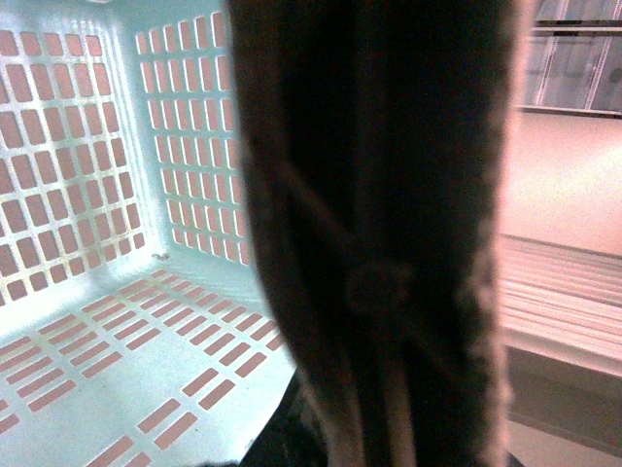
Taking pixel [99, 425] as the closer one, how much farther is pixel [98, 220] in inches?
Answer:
3.4 inches.
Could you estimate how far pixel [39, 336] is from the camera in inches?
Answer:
10.6 inches.
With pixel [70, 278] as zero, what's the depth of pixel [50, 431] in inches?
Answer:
-3.2 inches.
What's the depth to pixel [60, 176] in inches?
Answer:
10.6 inches.
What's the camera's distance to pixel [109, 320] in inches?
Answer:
11.0 inches.
